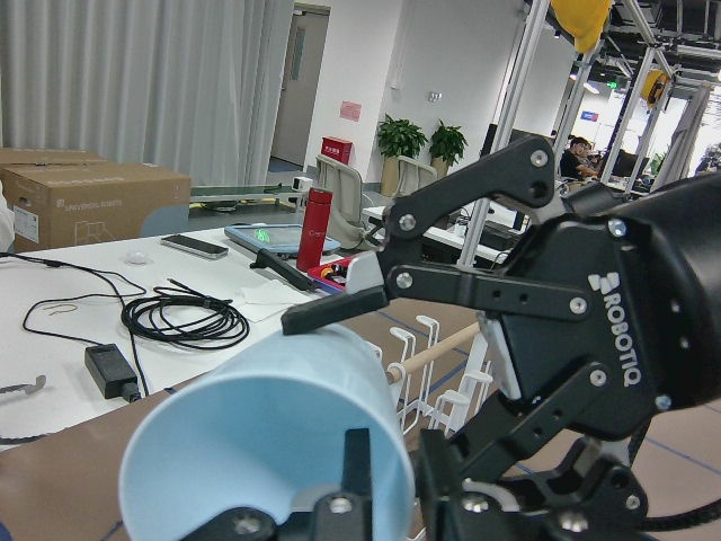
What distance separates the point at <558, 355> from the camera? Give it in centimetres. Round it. ~18 centimetres
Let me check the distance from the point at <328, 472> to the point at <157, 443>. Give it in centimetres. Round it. ~7 centimetres
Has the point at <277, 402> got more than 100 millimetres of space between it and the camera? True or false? true
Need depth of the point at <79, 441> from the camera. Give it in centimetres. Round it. ~56 centimetres
